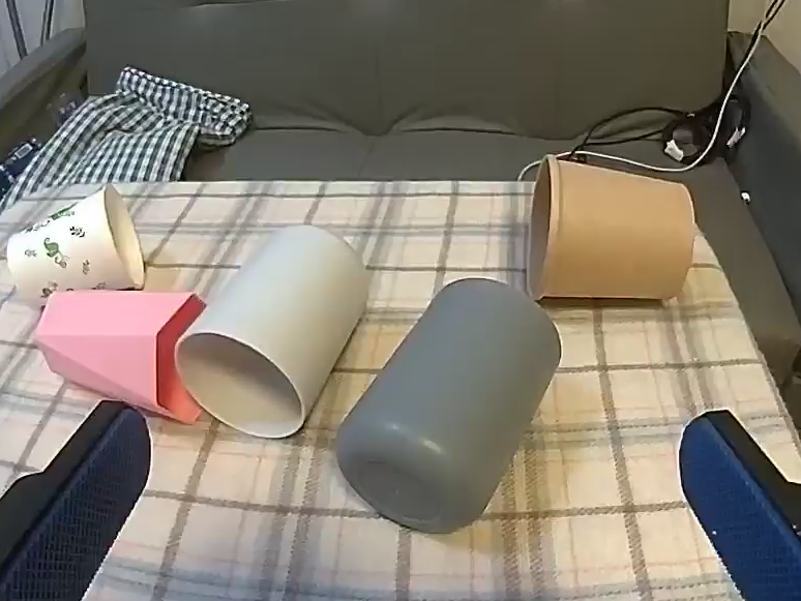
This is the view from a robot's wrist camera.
Suppose the picture is spun 180°: on which side of the white cup at (265, 340) does the brown paper cup at (611, 233) land, left or right?
Answer:
Left
If an editor dragged the two together until they overlapped, respecting occlusion by depth, which of the brown paper cup at (611, 233) or the dark grey cylindrical cup at (432, 433) would stay fully visible?
Answer:
The dark grey cylindrical cup
If the image is covered over from the bottom upward, is the brown paper cup at (611, 233) hidden before the dark grey cylindrical cup at (432, 433)?
Answer:
No
Turn this picture upside down. Is the white cup at (265, 340) then on the right or left of the brown paper cup at (611, 233)?
Answer:
Right
